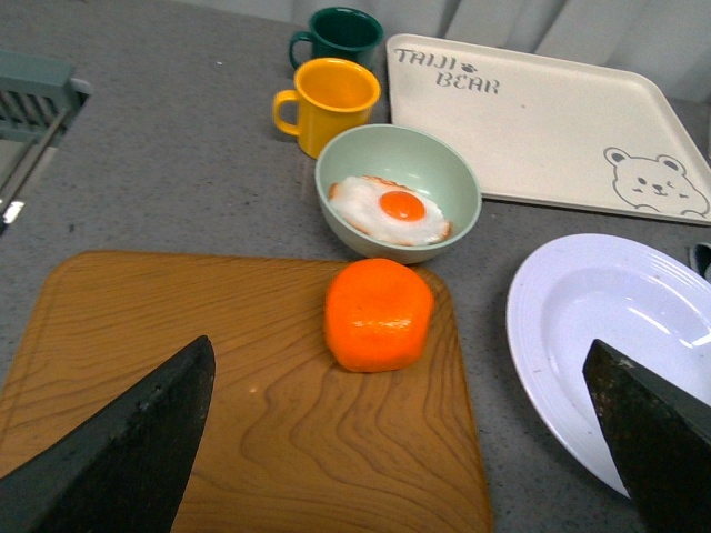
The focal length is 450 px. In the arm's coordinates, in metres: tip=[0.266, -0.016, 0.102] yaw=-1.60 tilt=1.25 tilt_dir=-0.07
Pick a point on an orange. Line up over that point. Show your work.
Orange: pixel (377, 314)
Spot straight below the gripper: below the picture
Error right in the picture ≈ 0.021 m
Error up in the picture ≈ 0.105 m
Picture right, in the arm's axes = (cos(yaw), sin(yaw)) = (cos(-1.60), sin(-1.60)) = (-0.029, -1.000)
Picture up, in the arm's axes = (-sin(yaw), cos(yaw)) = (1.000, -0.029)
Move = error right × picture right + error up × picture up = 0.021 × (-0.029, -1.000) + 0.105 × (1.000, -0.029) = (0.104, -0.024) m
New position = tip + move = (0.266, -0.016) + (0.104, -0.024) = (0.370, -0.040) m
Length of the move = √(0.104² + (-0.024)²) = 0.107 m
Lined up before the move (within 0.02 m)? 0.107 ≥ 0.02, so no
